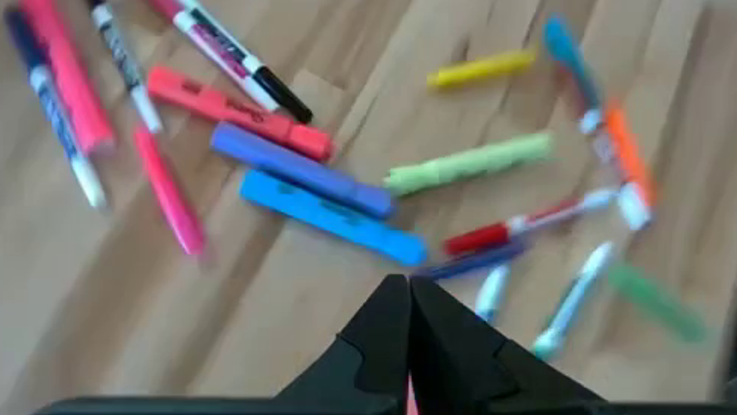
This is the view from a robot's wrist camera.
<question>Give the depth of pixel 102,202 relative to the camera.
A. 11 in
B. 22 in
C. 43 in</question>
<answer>A.</answer>
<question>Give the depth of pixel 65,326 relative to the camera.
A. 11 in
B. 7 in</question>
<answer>A.</answer>
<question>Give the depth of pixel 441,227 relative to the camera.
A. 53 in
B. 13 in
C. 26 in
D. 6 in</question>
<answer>B.</answer>
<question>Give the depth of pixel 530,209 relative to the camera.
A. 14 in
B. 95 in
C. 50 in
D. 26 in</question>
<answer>A.</answer>
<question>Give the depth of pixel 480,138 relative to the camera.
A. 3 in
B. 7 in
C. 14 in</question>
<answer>C.</answer>
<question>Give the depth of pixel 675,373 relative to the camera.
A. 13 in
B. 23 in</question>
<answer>A.</answer>
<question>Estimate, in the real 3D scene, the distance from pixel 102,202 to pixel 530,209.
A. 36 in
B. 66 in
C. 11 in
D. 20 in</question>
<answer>C.</answer>
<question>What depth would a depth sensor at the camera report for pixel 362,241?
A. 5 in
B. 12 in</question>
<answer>B.</answer>
